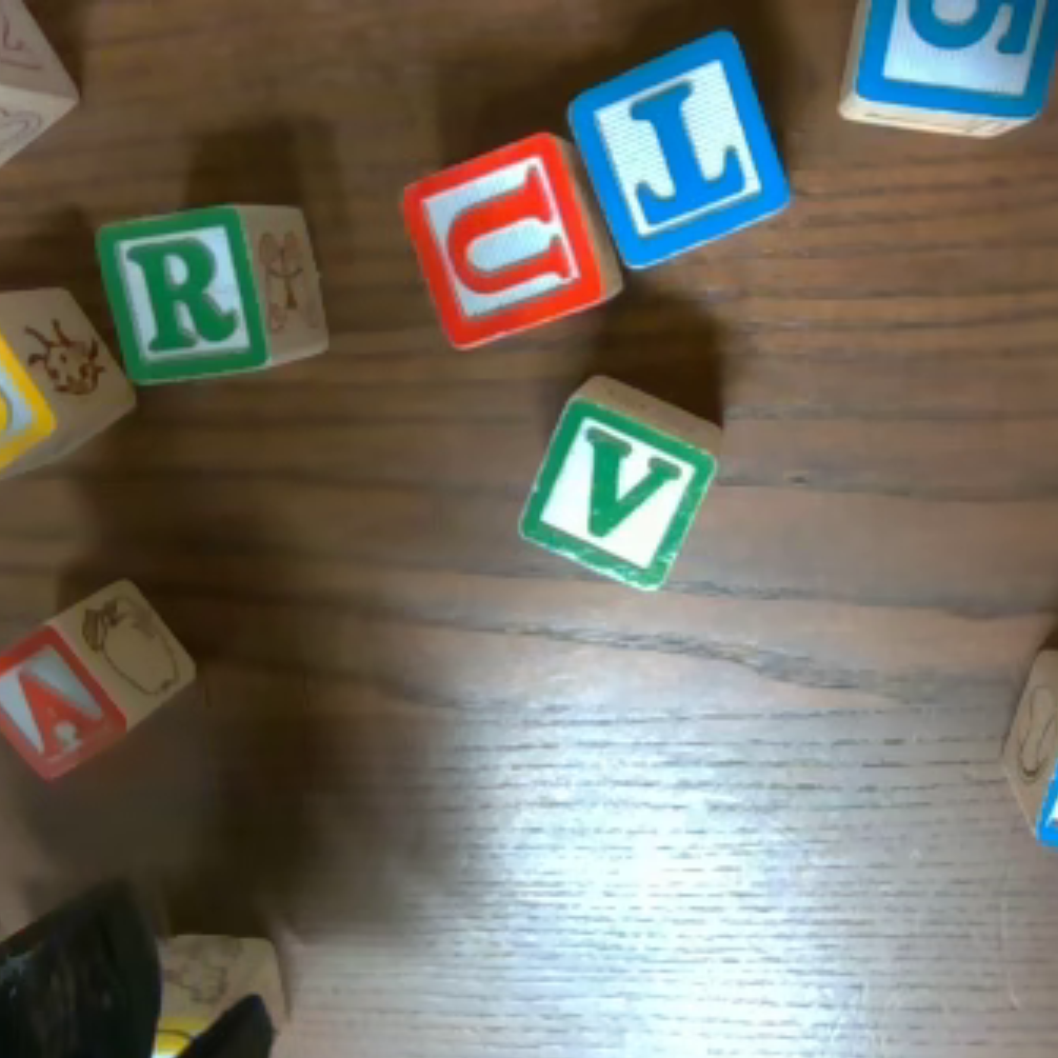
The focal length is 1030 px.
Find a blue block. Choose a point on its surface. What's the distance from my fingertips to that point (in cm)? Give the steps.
Where the fingertips would meet: at (593, 939), depth: about 9.5 cm
Blue block: at (955, 58), depth: about 16.1 cm
Forward = object depth - fingertip depth = 16.1 - 9.5 = 6.6 cm
Right of the fingertips: about 5.7 cm
Down from the fingertips: about -11.5 cm
Distance = sqrt(forward^2 + right^2 + down^2) = sqrt(6.6^2 + 5.7^2 + (-11.5)^2) = 14.4 cm
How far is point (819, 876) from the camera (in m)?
0.24
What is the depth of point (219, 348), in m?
0.19
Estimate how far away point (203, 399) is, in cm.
22.9
